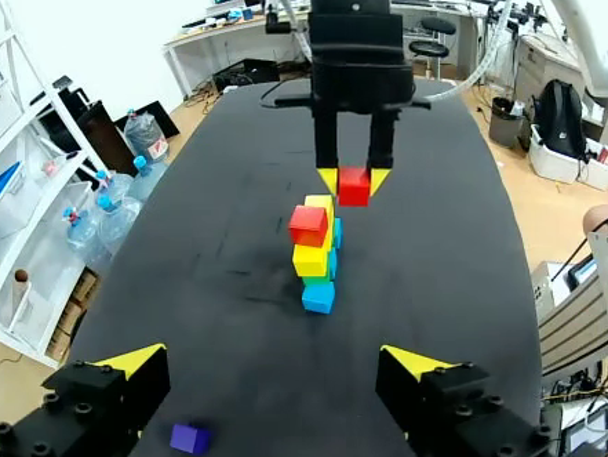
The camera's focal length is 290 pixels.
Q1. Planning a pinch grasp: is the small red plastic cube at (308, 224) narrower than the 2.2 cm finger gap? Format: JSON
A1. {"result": false}

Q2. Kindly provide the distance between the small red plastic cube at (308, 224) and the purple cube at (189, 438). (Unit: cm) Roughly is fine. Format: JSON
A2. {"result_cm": 26}

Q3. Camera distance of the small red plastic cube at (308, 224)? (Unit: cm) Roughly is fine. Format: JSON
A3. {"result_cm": 27}

